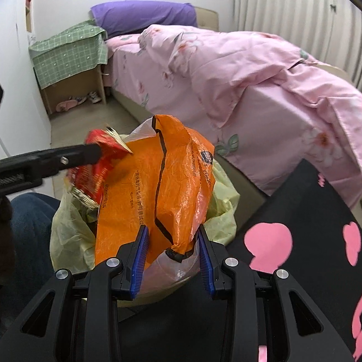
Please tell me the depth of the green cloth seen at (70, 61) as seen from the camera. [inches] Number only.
36
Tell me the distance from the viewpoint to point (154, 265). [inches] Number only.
4
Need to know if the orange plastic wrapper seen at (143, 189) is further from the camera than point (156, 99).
No.
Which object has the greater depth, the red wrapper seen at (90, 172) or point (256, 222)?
point (256, 222)
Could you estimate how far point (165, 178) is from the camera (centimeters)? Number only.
12
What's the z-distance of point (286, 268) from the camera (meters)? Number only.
0.15
